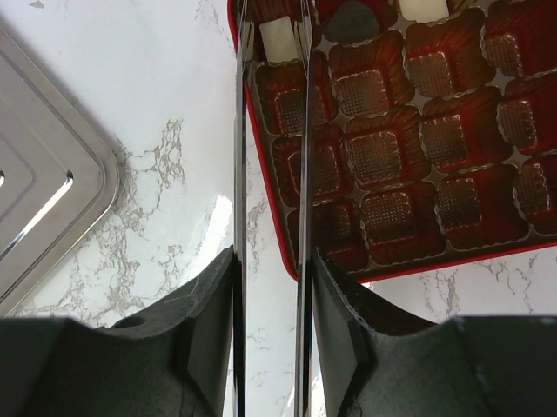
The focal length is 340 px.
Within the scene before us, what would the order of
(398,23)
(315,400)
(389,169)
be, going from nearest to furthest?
(398,23)
(389,169)
(315,400)

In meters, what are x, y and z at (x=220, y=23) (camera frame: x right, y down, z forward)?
(-0.041, -0.137, 0.249)

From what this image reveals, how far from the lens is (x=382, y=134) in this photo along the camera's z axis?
0.226 m

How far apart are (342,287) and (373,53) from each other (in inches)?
6.27

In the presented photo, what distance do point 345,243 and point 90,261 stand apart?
201 mm

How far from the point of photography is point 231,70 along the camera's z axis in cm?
24.9

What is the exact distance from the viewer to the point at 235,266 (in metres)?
0.135

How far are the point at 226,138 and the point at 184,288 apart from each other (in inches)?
6.74

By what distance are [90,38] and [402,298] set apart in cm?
30.7

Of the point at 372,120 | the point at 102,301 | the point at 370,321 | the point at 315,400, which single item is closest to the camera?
the point at 370,321

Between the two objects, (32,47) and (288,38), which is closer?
(288,38)

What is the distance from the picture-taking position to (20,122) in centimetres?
27.4

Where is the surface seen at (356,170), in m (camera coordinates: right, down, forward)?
(0.054, -0.026, 0.231)

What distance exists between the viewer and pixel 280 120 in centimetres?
23.7

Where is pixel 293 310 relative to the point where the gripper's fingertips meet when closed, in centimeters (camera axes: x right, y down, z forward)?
(1.4, 5.4, 10.1)

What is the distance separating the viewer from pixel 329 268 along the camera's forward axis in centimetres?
11.5

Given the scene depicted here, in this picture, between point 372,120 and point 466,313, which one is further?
point 466,313

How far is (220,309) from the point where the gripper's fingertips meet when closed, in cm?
4.9

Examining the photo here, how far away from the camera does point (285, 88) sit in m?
0.234

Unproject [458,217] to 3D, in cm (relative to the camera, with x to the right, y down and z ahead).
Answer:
(12.2, 0.6, 22.7)

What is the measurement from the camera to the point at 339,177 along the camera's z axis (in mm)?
234

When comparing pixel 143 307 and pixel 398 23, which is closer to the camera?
pixel 398 23

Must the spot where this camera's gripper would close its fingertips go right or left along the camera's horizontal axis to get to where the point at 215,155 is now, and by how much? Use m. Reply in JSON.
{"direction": "left", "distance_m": 0.044}

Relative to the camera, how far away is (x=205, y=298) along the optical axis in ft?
0.297

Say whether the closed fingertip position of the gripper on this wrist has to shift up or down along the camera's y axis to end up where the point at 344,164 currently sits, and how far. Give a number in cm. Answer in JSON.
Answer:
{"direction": "up", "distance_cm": 5.1}

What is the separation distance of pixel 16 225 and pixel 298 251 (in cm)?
24.2

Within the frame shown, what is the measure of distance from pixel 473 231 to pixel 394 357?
0.201m
